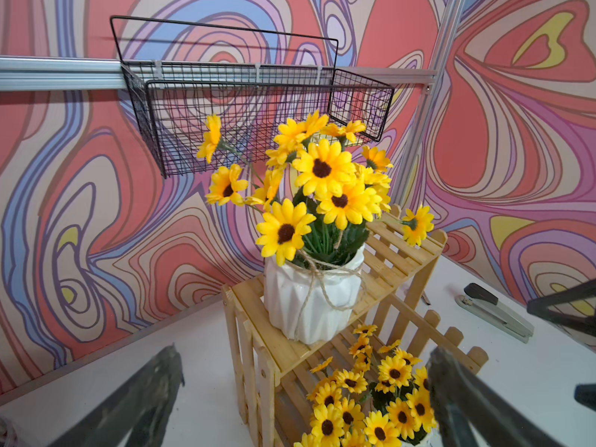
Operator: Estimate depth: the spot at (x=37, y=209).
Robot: 36.1 cm
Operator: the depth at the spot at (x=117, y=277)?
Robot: 47.0 cm
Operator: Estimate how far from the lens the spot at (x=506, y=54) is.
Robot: 59.6 cm
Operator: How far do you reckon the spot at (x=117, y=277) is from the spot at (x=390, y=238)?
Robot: 48.9 cm
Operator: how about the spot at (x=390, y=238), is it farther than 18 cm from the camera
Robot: yes
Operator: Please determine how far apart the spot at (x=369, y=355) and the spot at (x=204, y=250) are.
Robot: 39.0 cm
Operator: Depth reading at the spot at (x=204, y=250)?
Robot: 56.3 cm
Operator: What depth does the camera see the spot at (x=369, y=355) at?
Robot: 36.6 cm
